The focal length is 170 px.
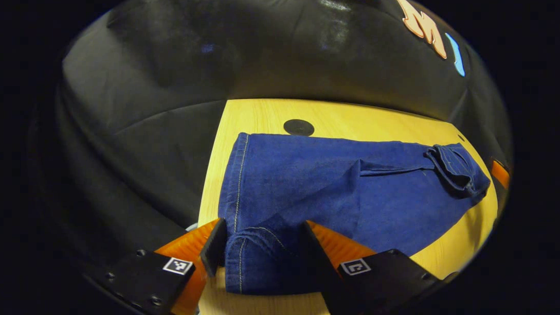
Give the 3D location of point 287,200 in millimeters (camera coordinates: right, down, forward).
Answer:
(9, 52, 166)

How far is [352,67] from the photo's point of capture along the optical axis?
297mm

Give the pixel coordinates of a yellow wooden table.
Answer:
(267, 115)

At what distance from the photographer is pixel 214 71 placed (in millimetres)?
265

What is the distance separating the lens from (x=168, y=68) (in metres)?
0.221

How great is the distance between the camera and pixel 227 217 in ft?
0.473

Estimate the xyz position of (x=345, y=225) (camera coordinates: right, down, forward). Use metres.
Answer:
(0.070, 0.079, 0.150)

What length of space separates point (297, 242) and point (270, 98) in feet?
1.090

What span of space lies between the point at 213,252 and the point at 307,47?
374mm

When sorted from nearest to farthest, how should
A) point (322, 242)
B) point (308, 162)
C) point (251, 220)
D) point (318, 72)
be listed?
point (322, 242) < point (251, 220) < point (308, 162) < point (318, 72)

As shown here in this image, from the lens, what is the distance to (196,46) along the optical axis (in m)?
0.207

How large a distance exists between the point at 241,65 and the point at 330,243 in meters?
0.340

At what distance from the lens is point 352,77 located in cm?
32.4

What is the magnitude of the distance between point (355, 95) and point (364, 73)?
0.249 ft

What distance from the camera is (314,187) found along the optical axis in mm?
181

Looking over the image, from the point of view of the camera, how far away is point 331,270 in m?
0.063

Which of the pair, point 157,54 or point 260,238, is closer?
point 260,238

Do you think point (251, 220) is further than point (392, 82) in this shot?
No
